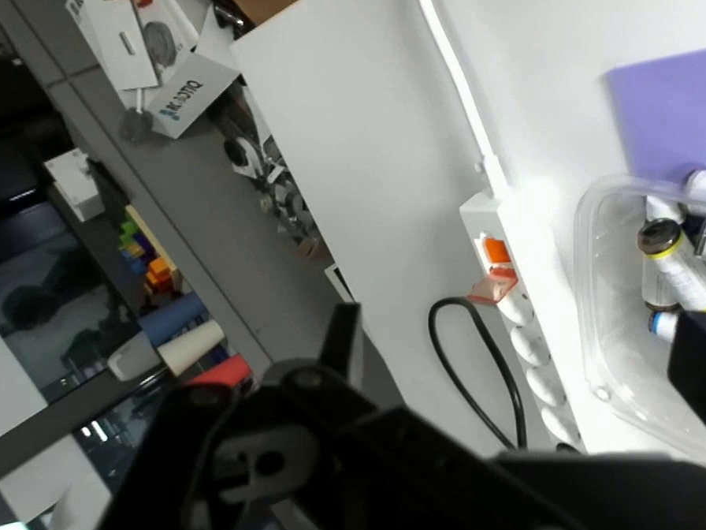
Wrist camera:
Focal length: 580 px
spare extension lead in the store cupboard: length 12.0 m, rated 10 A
For point (150, 377) and the white power strip near (526, 298), which is farther from the camera? Format: JSON
Answer: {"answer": "point (150, 377)"}
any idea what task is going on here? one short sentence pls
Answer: The gripper is held over a white table, but it's not clear which task is being done.
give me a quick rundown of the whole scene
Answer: A dark gripper is in the foreground over a white table holding a power strip with an orange switch, a black cable, a clear bin of small bottles and a purple sheet. Off to the left is a grey surface with a white box, assorted clutter, colourful blocks and a few coloured cylinders. The view is tilted.
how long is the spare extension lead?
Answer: 12.0 m
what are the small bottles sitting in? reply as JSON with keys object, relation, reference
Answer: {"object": "small bottles", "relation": "in", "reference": "clear plastic bin"}
